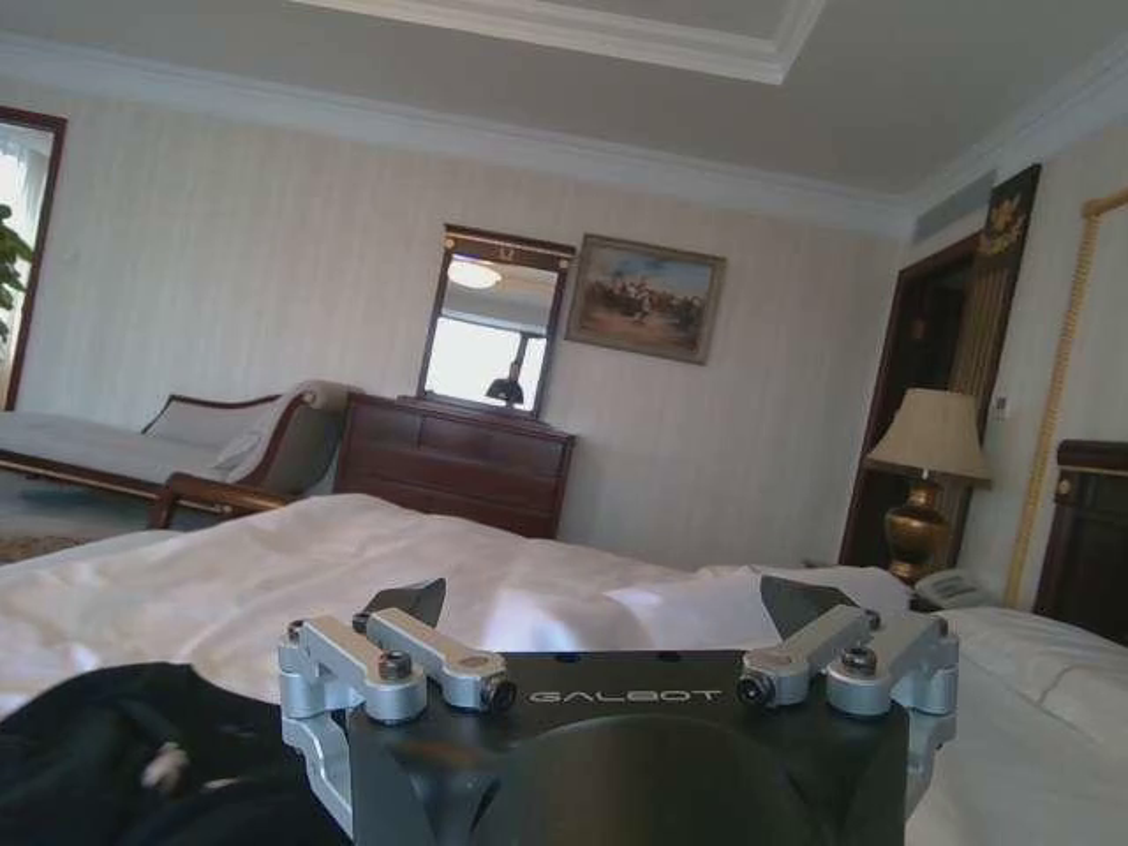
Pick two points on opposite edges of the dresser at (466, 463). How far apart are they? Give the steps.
Real size ≈ 109.9 cm
Opposite edges: (344, 435), (565, 487)
Apparent size = √((565 - 344)² + (487 - 435)²) = 227 px
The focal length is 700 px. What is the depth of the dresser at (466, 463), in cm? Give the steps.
Depth = focal length × real size / apparent size = 700 × 109.9 / 227 = 338.9 cm
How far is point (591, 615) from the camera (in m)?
0.588
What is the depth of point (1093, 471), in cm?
186.0
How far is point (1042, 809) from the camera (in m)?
0.665
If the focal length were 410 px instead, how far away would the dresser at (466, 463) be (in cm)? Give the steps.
Depth = focal length × real size / apparent size = 410 × 109.9 / 227 = 198.5 cm
